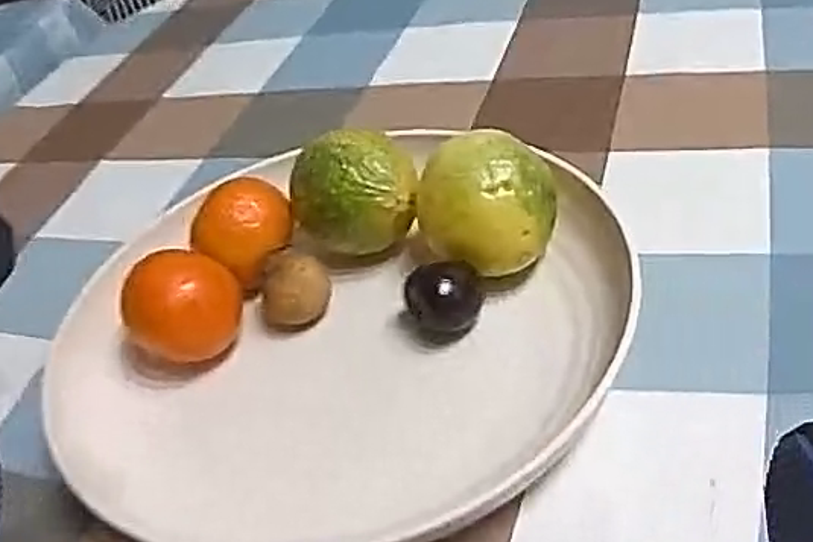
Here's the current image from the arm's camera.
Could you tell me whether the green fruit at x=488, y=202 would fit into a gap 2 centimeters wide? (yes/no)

no

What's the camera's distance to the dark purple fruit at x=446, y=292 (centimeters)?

28.4 centimeters

